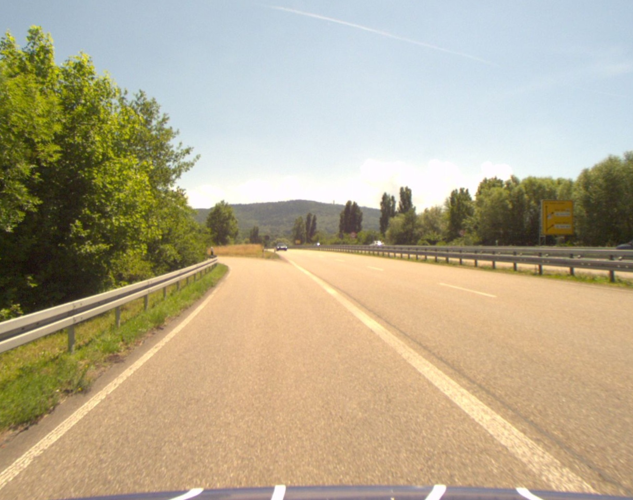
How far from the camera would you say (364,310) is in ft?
36.6

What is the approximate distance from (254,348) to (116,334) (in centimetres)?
251

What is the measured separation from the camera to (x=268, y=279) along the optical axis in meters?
20.7

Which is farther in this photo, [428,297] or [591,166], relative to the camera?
[591,166]

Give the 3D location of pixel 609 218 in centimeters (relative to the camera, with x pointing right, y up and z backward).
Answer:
(2535, 270, -4343)

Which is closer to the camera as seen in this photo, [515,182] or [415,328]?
[415,328]

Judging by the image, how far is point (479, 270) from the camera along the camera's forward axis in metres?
23.6

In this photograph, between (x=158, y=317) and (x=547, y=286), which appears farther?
(x=547, y=286)

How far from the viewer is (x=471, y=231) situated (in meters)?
72.5

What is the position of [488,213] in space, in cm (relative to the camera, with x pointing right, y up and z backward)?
(2103, 452, -6064)

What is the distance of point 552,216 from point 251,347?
45.4 m

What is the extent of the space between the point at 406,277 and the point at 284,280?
5.15 meters

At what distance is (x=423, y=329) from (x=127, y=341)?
5109 mm

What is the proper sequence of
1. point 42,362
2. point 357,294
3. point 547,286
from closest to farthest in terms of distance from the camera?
point 42,362 → point 357,294 → point 547,286

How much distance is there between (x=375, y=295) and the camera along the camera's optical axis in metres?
14.0

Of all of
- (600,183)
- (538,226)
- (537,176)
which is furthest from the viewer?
(537,176)

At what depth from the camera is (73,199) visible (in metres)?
10.5

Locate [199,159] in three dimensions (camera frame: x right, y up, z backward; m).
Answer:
(-5.18, 3.92, -20.21)

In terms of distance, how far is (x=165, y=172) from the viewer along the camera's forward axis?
19.5 metres

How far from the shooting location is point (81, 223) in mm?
10031

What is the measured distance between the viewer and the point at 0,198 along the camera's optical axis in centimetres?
881

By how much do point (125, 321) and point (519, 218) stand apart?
5711 centimetres

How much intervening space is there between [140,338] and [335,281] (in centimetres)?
1141
